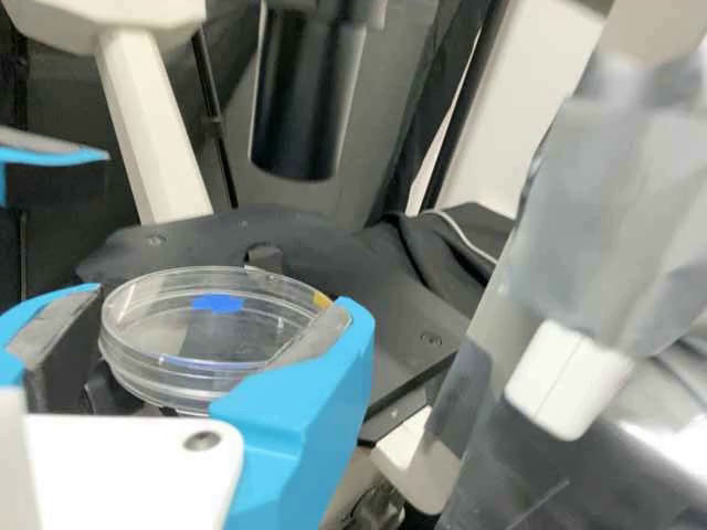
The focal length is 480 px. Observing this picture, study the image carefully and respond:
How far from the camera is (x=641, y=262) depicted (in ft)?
0.350

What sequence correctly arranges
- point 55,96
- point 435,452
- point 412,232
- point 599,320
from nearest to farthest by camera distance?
point 599,320 → point 435,452 → point 412,232 → point 55,96

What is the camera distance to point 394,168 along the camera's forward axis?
2.777ft

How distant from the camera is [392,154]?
82.2 centimetres

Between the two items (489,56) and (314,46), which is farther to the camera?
(489,56)

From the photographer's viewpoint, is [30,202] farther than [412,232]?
No

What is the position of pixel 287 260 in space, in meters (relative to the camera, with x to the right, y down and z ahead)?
(-0.048, -0.003, 0.326)

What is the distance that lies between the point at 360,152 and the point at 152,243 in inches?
20.31

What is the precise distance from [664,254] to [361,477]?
20.1 centimetres

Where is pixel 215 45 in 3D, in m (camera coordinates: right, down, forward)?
(-0.239, -0.369, 0.818)

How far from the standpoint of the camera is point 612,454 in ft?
0.423

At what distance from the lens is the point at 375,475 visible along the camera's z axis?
10.52 inches

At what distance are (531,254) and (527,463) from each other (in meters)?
0.069

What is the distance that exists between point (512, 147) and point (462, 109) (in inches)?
4.81

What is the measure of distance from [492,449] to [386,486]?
0.452ft

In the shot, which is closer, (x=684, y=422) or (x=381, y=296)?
(x=684, y=422)

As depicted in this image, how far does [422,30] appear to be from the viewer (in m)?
0.732

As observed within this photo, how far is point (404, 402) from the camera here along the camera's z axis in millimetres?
248

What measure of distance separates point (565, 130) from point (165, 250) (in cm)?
25.4

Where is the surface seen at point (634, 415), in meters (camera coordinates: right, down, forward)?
(0.073, 0.040, 0.129)

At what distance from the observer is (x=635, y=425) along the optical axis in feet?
0.417

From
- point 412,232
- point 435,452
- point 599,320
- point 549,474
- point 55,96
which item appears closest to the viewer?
point 599,320

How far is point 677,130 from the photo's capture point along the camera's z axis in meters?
0.101
